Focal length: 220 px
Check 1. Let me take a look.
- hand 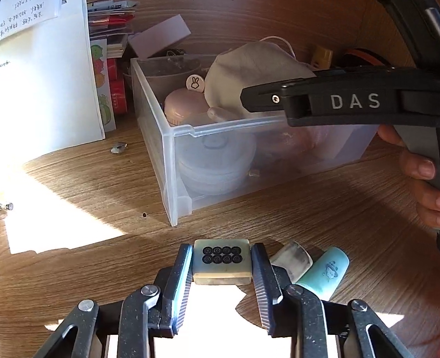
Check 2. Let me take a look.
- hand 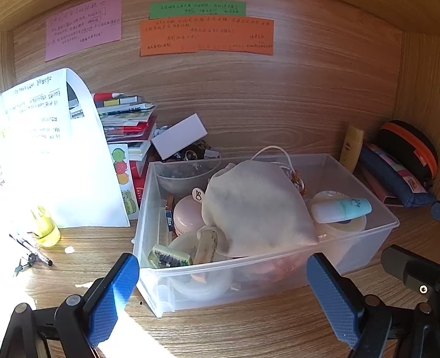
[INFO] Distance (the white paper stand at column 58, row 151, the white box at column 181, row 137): 161 mm
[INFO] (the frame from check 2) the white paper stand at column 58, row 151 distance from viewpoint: 202 mm
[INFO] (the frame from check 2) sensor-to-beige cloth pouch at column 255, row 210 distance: 169 mm
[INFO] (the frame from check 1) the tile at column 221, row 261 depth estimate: 107 mm
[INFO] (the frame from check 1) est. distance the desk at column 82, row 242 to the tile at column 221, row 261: 102 mm
